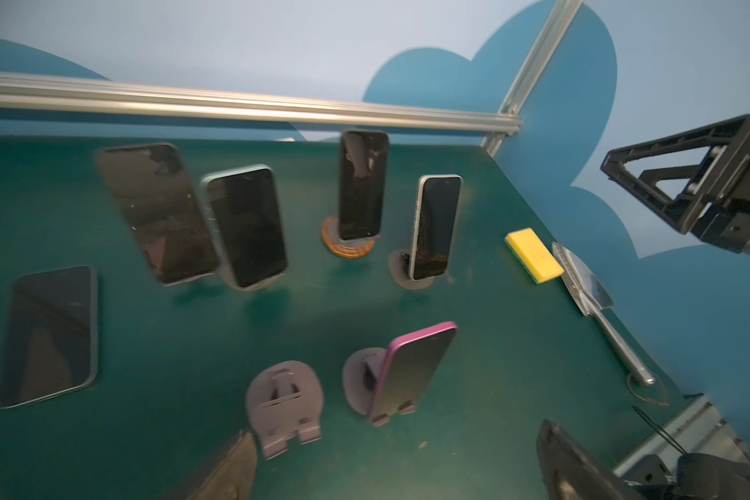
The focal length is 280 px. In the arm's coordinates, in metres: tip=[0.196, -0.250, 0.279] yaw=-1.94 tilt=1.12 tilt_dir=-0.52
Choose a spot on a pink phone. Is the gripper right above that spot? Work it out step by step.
Pink phone: pixel (416, 368)
Spot straight below the gripper: (318, 477)
Gap right in the picture ≈ 0.071 m
Gap up in the picture ≈ 0.079 m
Picture right, in the arm's axes = (cos(yaw), sin(yaw)) = (cos(-1.94), sin(-1.94)) = (-0.361, -0.933)
Picture up, in the arm's axes = (-sin(yaw), cos(yaw)) = (0.933, -0.361)
Move = gap right × picture right + gap up × picture up = 0.071 × (-0.361, -0.933) + 0.079 × (0.933, -0.361) = (0.048, -0.095) m
Goal = tip + move = (0.196, -0.250) + (0.048, -0.095) = (0.244, -0.345) m
Distance to move = √(0.048² + (-0.095)²) = 0.106 m
Lined up (within 0.02 m)? 0.106 ≥ 0.02, so no
